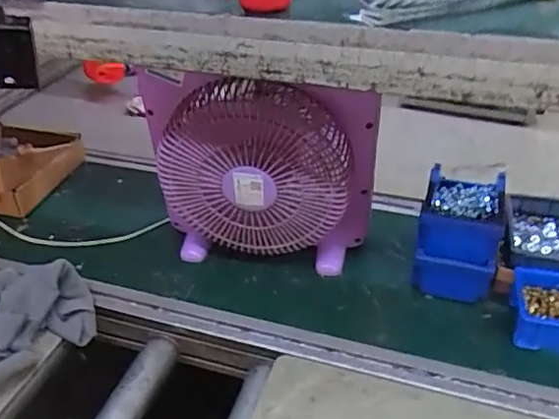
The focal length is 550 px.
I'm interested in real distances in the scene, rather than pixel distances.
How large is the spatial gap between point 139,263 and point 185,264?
80mm

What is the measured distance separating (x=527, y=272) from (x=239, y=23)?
0.501 m

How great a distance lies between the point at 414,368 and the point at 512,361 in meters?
0.122

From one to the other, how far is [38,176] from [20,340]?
368 mm

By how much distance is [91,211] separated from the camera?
3.150 ft

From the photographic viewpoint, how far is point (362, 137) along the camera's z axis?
719 millimetres

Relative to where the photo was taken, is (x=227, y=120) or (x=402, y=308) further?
(x=402, y=308)

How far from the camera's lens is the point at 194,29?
0.538 meters

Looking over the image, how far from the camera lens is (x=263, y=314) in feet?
2.433

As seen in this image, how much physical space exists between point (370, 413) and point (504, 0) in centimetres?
46.6

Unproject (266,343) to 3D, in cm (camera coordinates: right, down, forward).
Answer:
(-1.7, 17.1, 69.7)

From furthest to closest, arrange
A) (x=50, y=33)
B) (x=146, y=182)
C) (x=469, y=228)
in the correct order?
(x=146, y=182)
(x=469, y=228)
(x=50, y=33)

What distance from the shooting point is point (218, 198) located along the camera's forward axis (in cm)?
72.7

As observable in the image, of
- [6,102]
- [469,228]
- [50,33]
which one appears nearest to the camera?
[50,33]

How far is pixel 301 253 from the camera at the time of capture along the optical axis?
81.5cm

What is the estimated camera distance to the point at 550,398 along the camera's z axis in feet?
2.089

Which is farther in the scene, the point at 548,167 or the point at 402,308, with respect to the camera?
the point at 548,167

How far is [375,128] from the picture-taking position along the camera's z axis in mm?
723

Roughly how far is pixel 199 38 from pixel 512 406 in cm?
53.2

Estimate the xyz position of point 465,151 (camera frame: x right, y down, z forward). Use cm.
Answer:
(39.6, -12.2, 116.0)

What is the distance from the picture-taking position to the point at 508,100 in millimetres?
482

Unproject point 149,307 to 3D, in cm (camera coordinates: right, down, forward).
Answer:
(-17.8, 13.4, 75.0)

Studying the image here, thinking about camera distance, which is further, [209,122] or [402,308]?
[402,308]
